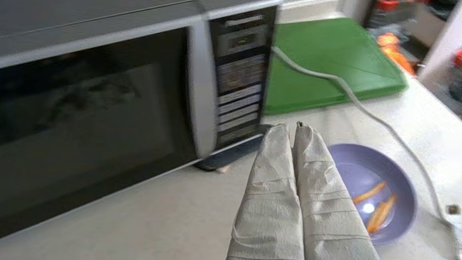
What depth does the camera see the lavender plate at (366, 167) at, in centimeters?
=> It's about 59.5 centimeters away.
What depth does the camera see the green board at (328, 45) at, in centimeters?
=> It's about 79.2 centimeters away.
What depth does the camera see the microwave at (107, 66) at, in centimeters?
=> It's about 31.1 centimeters away.
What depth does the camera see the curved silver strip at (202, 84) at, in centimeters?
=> It's about 39.0 centimeters away.
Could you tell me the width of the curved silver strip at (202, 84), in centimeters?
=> That'd be about 3.7 centimeters.
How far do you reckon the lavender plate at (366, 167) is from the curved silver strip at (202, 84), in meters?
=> Somewhere around 0.359 meters.
